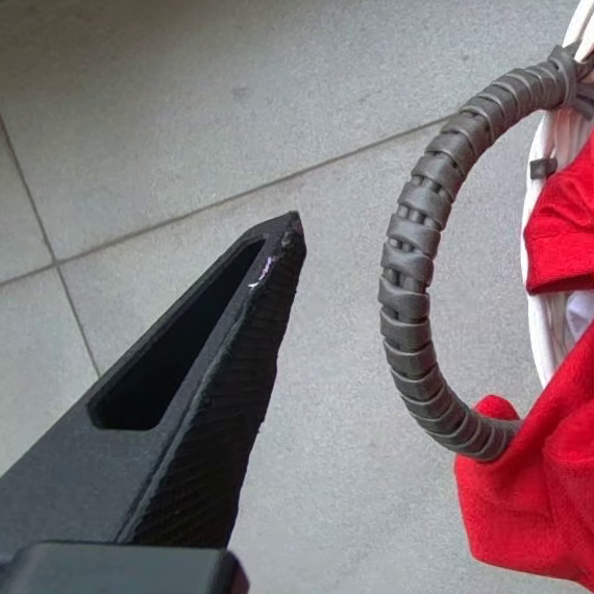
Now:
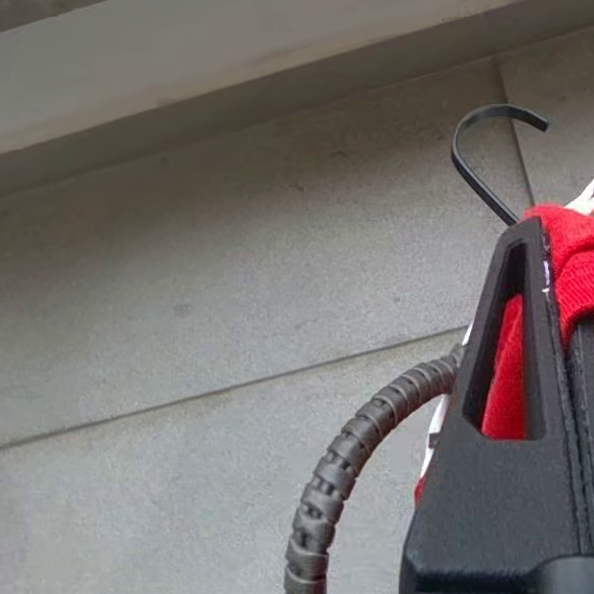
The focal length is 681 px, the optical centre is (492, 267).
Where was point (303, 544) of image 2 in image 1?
[397, 283]
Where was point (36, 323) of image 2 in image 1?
[100, 123]
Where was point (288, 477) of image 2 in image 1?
[374, 256]
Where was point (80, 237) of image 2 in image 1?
[120, 24]
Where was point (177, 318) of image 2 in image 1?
[237, 103]
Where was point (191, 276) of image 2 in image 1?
[242, 56]
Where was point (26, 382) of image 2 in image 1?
[105, 184]
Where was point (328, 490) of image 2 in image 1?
[419, 219]
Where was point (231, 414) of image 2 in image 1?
[309, 198]
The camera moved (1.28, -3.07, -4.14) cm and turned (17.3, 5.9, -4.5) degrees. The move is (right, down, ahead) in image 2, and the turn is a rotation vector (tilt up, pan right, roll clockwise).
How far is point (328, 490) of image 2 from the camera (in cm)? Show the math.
Same point in image 1: (419, 219)
Lens distortion: small
With the camera's turn undone = (419, 219) rotated by (-17.3, -5.9, 4.5) degrees = (340, 420)
Parallax in y = 420 - 490 = -70 px
Pixels from centre = 420 - 267 = 153 px
Depth = (focal length * move down - pixels from centre * move ahead) / parallax = (681 * (-3.07) - 153 * (-4.14)) / (-70) = (-2090.67 - (-633.42)) / (-70) = -1457.25 / (-70) = 20.8 cm
